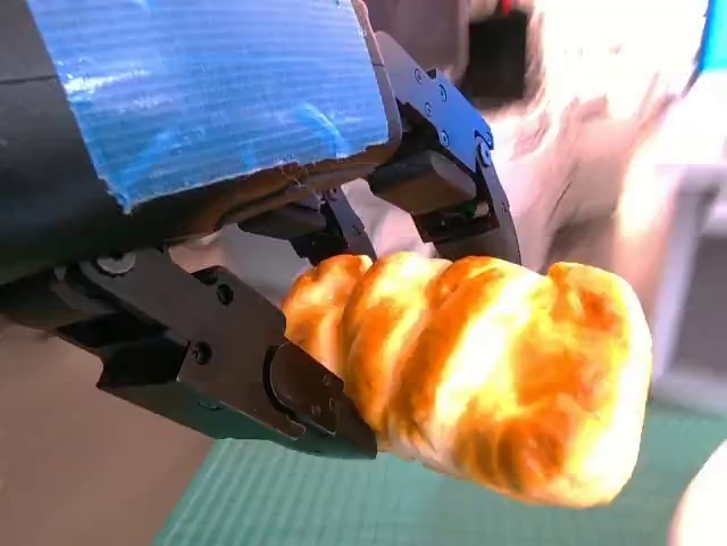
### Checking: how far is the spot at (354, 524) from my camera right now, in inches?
The camera is 9.6 in from the spot at (354, 524).

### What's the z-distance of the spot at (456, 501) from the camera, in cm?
About 25.3 cm from the camera.

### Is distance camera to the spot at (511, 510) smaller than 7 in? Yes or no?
no

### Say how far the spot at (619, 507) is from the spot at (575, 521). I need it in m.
I'd say 0.027 m.

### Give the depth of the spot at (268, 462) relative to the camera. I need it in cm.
It's roughly 28.9 cm from the lens.

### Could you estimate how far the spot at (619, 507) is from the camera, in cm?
It's about 23.9 cm away.

